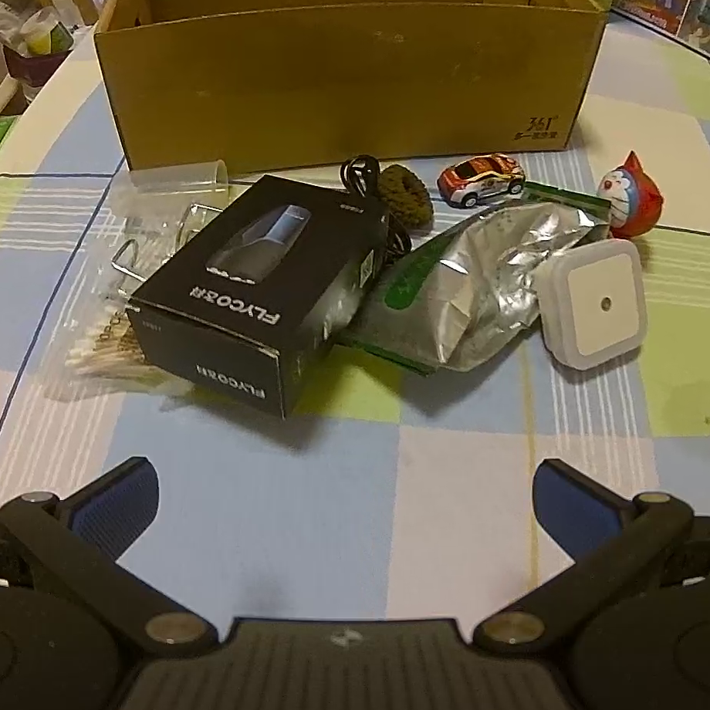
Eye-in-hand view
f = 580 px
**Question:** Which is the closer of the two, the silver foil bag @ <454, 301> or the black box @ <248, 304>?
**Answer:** the black box

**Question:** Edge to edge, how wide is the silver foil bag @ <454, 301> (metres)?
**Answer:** about 0.070 metres

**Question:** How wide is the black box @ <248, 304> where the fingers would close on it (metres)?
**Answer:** about 0.084 metres

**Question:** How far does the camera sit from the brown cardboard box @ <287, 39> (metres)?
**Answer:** about 0.309 metres

